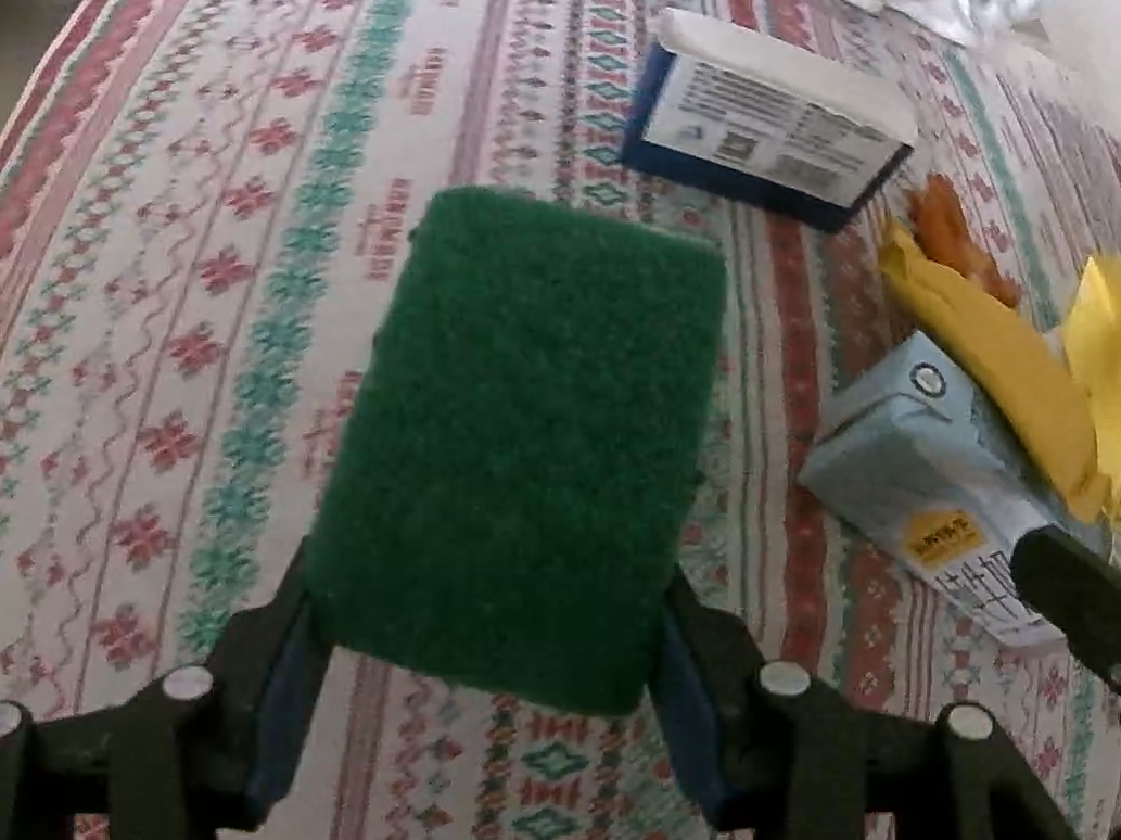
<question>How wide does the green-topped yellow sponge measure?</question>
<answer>Side to side, the width of the green-topped yellow sponge is about 5.9 cm.</answer>
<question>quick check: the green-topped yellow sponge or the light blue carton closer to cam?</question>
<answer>Between the green-topped yellow sponge and the light blue carton, the lens is nearest to the green-topped yellow sponge.</answer>
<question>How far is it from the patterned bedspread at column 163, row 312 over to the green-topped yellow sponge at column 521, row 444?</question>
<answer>A string stretched from the patterned bedspread to the green-topped yellow sponge would measure 13.8 cm.</answer>
